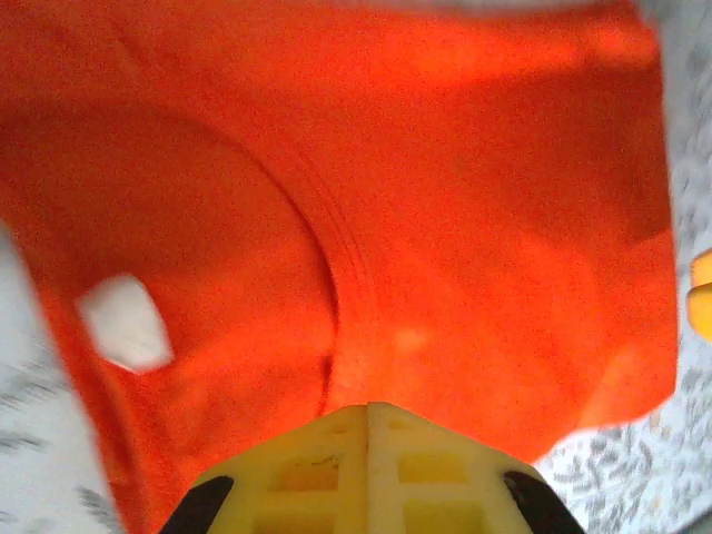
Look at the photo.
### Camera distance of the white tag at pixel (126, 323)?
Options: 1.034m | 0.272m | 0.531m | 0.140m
0.140m

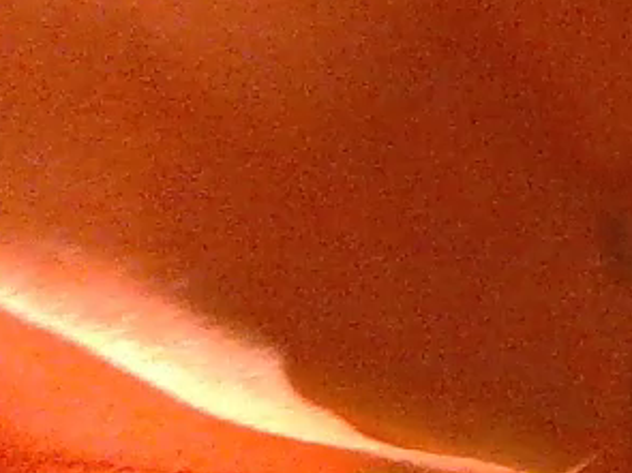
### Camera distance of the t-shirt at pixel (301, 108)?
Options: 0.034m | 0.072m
0.072m

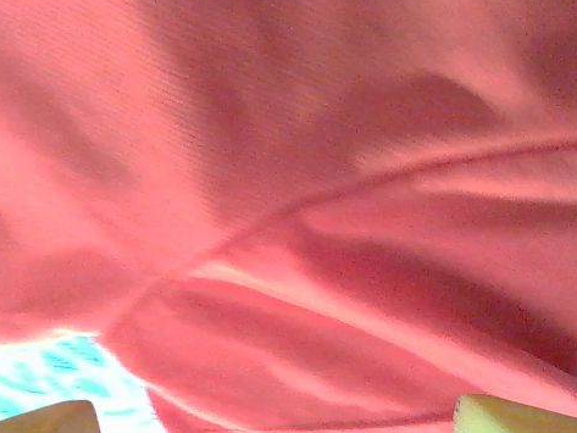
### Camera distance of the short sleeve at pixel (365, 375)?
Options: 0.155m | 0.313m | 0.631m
0.155m

